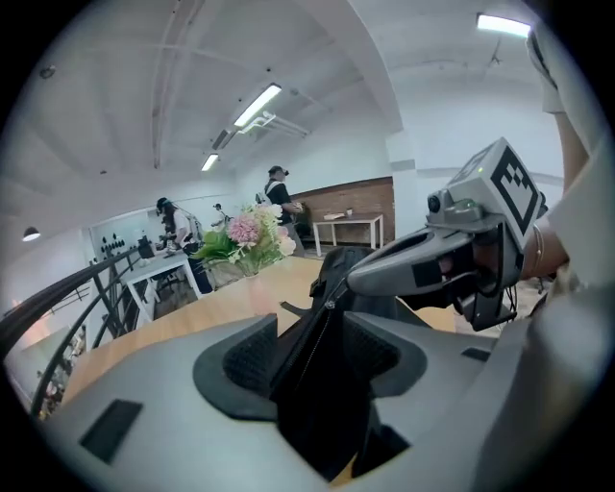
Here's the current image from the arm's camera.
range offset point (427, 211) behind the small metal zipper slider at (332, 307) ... 7ft
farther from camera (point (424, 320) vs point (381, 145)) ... point (381, 145)
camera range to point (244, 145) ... 12ft
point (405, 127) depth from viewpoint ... 6ft
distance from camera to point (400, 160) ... 7ft
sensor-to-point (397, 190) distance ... 8ft
